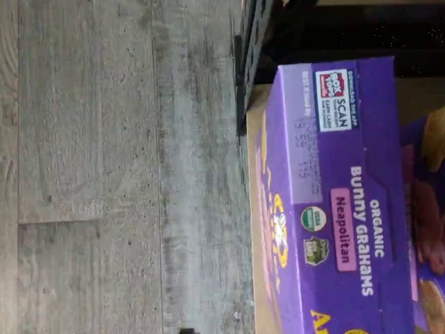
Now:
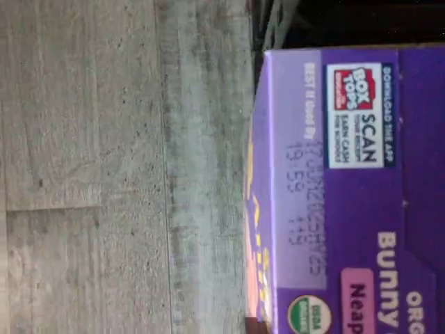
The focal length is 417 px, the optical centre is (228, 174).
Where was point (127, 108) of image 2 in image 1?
[127, 134]
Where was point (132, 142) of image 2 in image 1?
[131, 163]
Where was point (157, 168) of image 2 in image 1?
[152, 186]
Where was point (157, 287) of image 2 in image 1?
[151, 292]
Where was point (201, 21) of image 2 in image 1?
[192, 61]
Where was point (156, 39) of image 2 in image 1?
[154, 75]
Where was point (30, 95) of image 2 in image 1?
[43, 122]
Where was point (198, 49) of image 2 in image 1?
[189, 83]
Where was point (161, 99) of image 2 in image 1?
[157, 126]
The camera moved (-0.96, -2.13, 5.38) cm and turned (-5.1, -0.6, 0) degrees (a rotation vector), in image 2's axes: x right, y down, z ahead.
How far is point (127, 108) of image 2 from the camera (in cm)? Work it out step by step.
Match in image 1: (127, 134)
Lens distortion: small
With the camera's turn undone = (127, 134) rotated by (5.1, 0.6, 0) degrees = (130, 96)
Shift in y = 96 - 108 = -12 px
Pixels from centre = 96 - 174 = -78 px
Depth = (focal length × move down - pixels from centre × move ahead) / shift = (417 × (-2.13) - (-78) × 5.38) / (-12) = (-888.21 - (-419.64)) / (-12) = -468.57 / (-12) = 39.0 cm
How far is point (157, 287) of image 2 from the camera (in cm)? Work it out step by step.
Match in image 1: (151, 292)
Lens distortion: small
With the camera's turn undone = (151, 292) rotated by (5.1, 0.6, 0) degrees = (157, 253)
Shift in y = 253 - 287 = -34 px
Pixels from centre = 253 - 174 = 79 px
Depth = (focal length × move down - pixels from centre × move ahead) / shift = (417 × (-2.13) - 79 × 5.38) / (-34) = (-888.21 - 425.02) / (-34) = -1313.23 / (-34) = 38.6 cm
